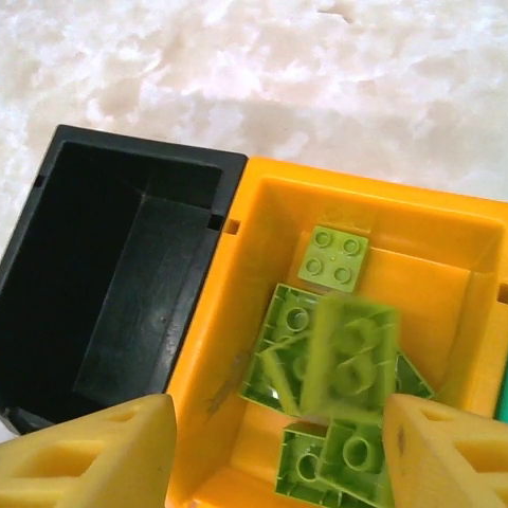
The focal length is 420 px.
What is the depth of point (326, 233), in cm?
22.8
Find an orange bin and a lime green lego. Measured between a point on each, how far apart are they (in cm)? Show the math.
Orange bin: at (447, 261), depth ≈ 22.1 cm
Lime green lego: at (336, 253), depth ≈ 22.7 cm
Difference across the image ≈ 5.8 cm
Depth difference = 22.7 − 22.1 = 0.6 cm
Straight-line distance = √(difference across the image² + depth difference²) = √(5.8² + 0.6²) = 5.8 cm
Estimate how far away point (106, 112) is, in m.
0.331
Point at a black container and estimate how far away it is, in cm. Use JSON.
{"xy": [82, 323], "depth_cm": 27.3}
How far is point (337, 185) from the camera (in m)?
0.176
